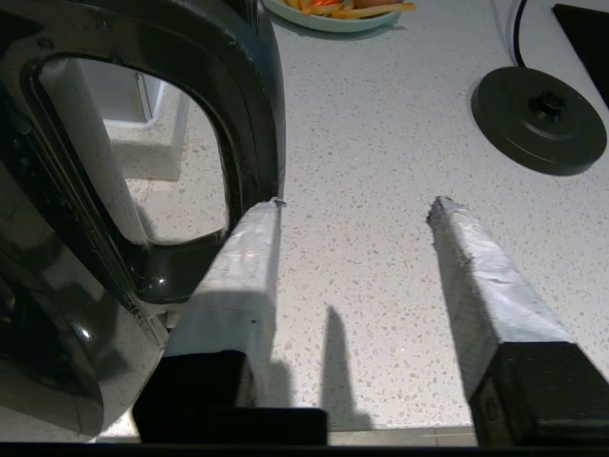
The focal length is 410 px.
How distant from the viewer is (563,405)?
6.6cm

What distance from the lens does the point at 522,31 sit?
0.521 meters

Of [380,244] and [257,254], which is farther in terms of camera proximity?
[380,244]

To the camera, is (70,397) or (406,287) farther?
(406,287)

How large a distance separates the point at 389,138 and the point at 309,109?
7.9 cm

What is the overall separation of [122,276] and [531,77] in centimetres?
46.5

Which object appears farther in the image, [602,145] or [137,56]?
[602,145]

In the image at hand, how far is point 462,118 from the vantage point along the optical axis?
415 millimetres

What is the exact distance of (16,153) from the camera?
9.2cm

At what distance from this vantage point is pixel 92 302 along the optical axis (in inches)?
5.79

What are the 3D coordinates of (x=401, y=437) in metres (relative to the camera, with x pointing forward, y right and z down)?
(0.245, 0.059, 0.127)

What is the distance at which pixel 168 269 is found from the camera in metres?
0.181

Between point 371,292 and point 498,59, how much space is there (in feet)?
1.188

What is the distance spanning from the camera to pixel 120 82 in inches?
10.28

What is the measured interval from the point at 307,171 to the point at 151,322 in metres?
0.186

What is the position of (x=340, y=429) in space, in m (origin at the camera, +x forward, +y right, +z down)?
(0.243, 0.022, 0.120)

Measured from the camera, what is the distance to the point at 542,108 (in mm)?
404
